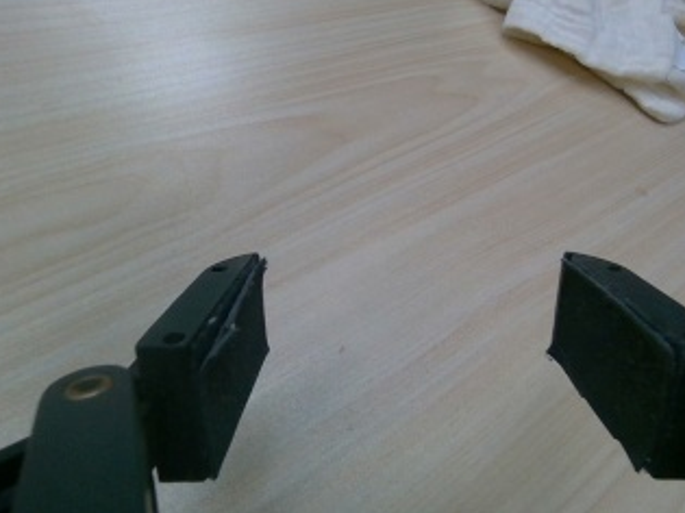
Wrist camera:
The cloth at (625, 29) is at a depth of 27.0 cm.
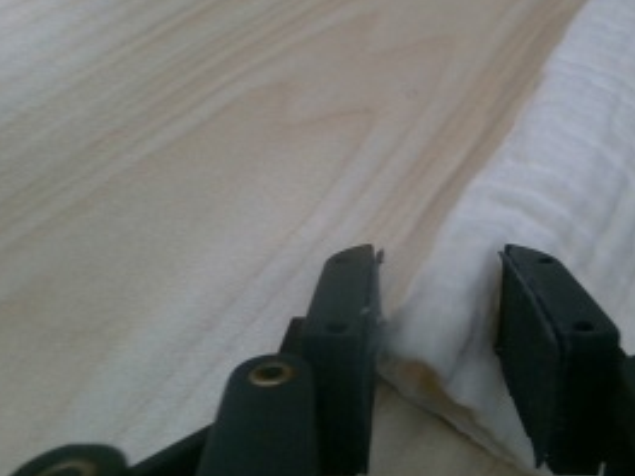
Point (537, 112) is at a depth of 13.7 cm.
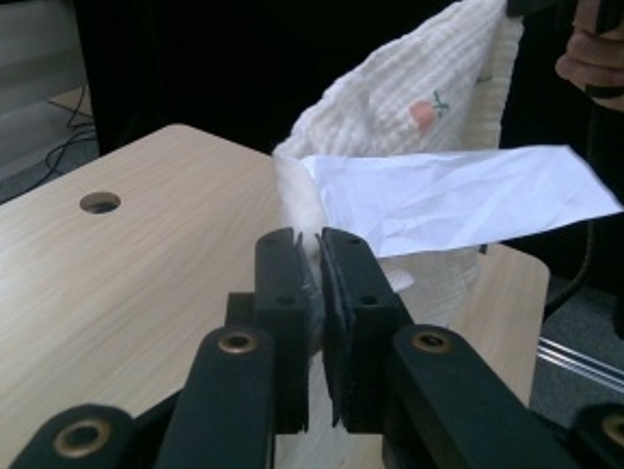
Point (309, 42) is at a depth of 123.1 cm.
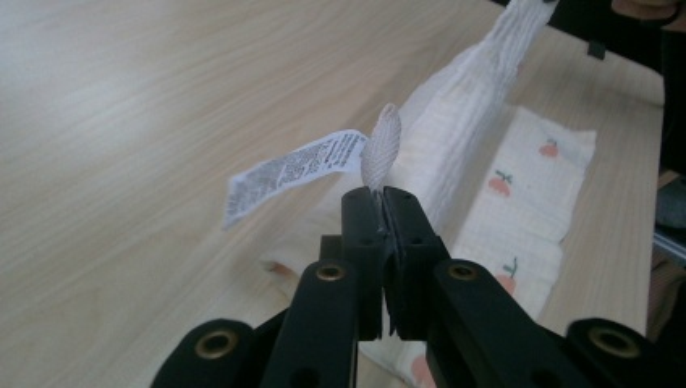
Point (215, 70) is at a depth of 29.9 cm.
